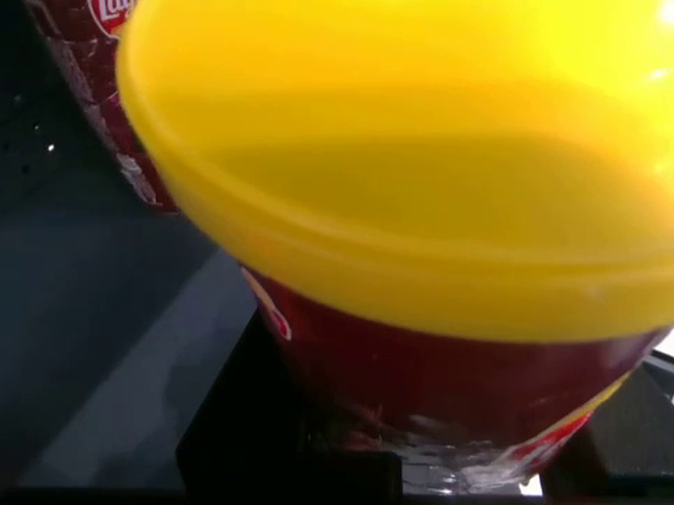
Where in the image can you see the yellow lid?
[493, 184]

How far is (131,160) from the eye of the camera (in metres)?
0.329

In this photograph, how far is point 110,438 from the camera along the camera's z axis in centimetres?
26.7

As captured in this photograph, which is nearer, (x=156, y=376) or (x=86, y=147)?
(x=156, y=376)

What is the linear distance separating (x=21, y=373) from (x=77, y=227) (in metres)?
0.109

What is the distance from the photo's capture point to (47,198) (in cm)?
36.1

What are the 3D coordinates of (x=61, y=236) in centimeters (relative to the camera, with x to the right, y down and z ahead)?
(-19.3, -1.1, 34.3)

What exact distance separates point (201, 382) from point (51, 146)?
222 millimetres

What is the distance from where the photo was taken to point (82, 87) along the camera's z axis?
0.293 meters

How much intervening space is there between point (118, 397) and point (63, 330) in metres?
0.061

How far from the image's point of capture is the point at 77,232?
1.137 feet

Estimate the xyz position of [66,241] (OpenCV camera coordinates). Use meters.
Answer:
(-0.188, -0.007, 0.340)

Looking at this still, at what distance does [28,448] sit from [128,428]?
0.050 meters

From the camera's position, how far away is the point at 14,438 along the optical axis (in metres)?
0.265

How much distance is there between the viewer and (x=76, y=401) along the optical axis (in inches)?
10.94

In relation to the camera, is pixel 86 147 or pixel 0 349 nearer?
pixel 0 349

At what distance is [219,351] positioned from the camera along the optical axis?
0.300 meters
